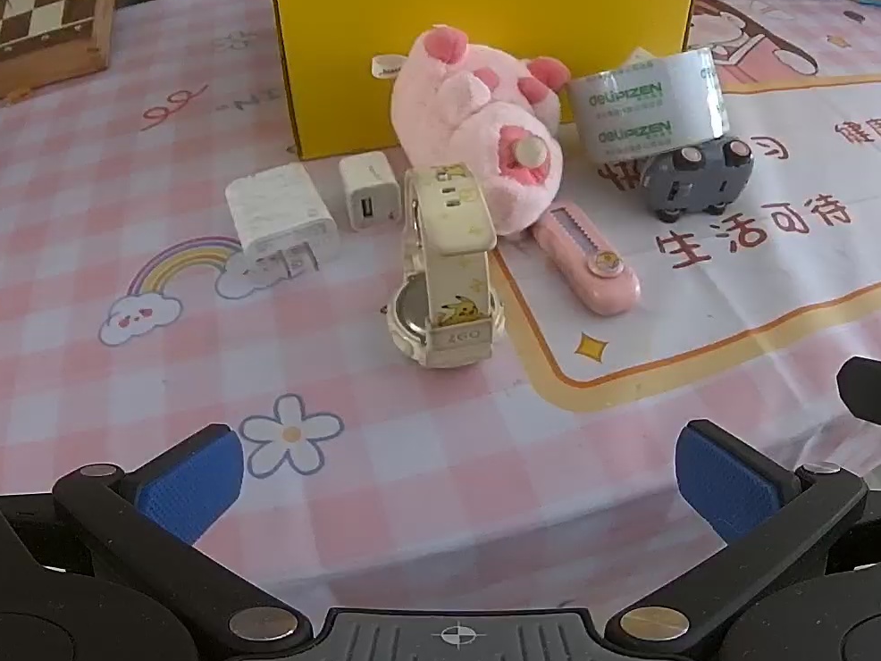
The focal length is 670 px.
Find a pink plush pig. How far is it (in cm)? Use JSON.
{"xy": [481, 116], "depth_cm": 29.6}
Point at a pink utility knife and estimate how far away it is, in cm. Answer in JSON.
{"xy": [590, 259], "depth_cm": 29.1}
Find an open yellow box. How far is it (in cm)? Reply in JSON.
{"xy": [485, 17], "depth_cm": 33.9}
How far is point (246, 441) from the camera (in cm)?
24.3
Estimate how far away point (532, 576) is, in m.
0.231
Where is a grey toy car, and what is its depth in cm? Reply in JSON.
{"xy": [696, 179], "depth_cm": 31.9}
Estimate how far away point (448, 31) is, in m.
0.303
